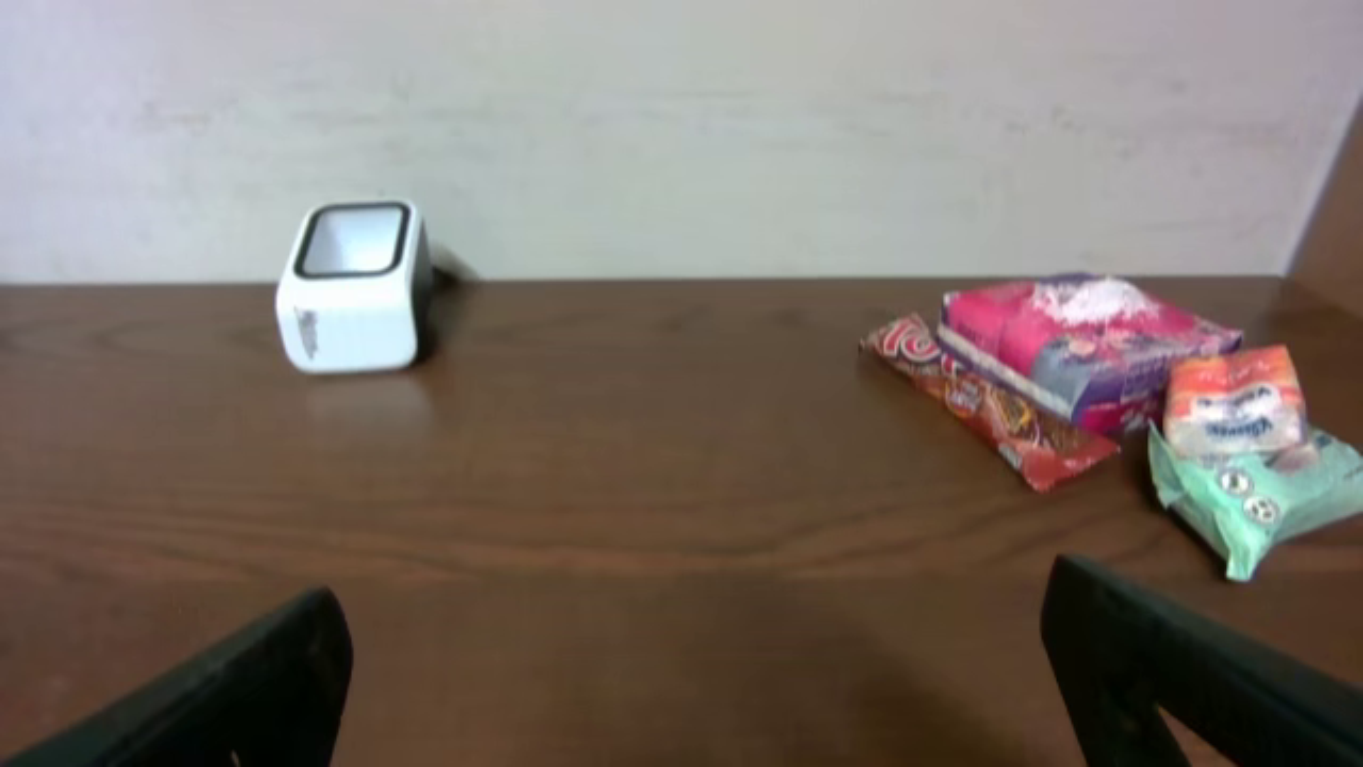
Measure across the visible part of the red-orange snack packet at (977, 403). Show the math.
Physical size ≈ 16.0 cm
Edges: (871, 335), (1080, 470)
Size in pixels = √((1080 − 871)² + (470 − 335)²) = 249 px
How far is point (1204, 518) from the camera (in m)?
0.320
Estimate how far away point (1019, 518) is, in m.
0.351
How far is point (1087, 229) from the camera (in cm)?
59.4
